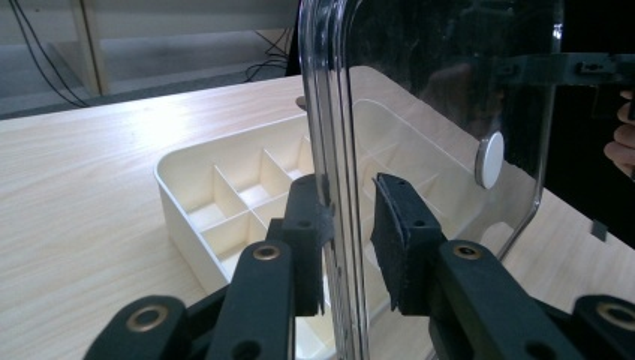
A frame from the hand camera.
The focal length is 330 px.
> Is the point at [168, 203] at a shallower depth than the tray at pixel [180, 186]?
yes
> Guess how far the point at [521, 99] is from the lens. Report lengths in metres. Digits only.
0.255
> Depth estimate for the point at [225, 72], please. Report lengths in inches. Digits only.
69.2
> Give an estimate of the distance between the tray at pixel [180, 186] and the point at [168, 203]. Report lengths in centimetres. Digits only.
4.7
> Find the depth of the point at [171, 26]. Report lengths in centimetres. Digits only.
142.6
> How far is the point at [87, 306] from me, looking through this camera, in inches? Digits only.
9.5
